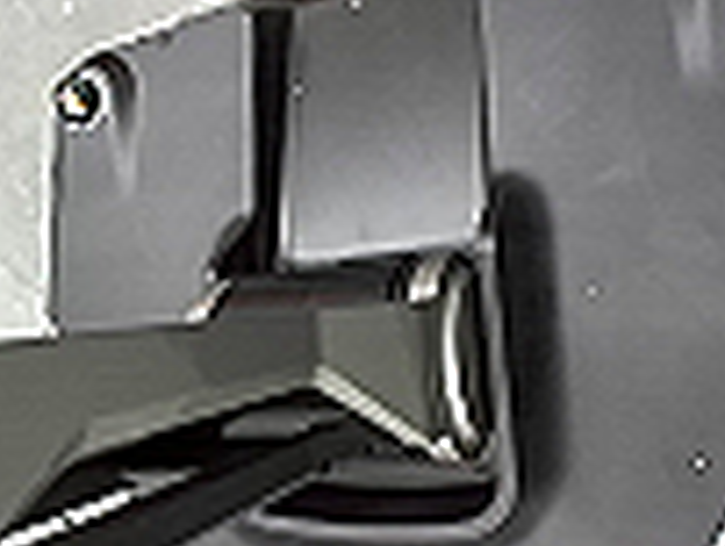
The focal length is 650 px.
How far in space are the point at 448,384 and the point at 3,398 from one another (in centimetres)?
21.4

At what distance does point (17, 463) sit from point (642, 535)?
0.316 metres

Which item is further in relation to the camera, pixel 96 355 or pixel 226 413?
pixel 226 413

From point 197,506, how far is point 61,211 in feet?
1.557

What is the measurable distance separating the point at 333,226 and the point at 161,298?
155mm

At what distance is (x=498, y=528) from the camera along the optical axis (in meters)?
0.377

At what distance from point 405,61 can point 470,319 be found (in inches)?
10.17

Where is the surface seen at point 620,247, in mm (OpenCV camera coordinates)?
(155, -15, 372)

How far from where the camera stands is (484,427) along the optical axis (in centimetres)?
35.1

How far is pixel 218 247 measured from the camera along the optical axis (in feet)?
1.712

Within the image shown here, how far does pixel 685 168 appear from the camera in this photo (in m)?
0.365

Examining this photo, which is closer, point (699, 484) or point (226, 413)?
point (226, 413)

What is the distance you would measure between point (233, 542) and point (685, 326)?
0.340m

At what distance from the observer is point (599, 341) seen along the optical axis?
368 mm

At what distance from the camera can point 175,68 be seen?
0.581 metres

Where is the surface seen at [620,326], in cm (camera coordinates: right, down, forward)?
(15.2, 3.2, 36.5)

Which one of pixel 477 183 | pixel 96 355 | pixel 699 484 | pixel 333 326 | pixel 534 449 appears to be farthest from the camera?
pixel 477 183

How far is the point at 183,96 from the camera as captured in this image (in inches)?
22.54

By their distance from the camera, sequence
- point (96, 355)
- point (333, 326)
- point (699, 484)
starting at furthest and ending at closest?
1. point (699, 484)
2. point (333, 326)
3. point (96, 355)

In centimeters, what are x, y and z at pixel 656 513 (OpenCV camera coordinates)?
(16.4, 13.5, 34.2)

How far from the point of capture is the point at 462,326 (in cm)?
34.2

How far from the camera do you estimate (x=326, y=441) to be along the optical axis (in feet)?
0.946

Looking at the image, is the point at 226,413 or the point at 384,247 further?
the point at 384,247
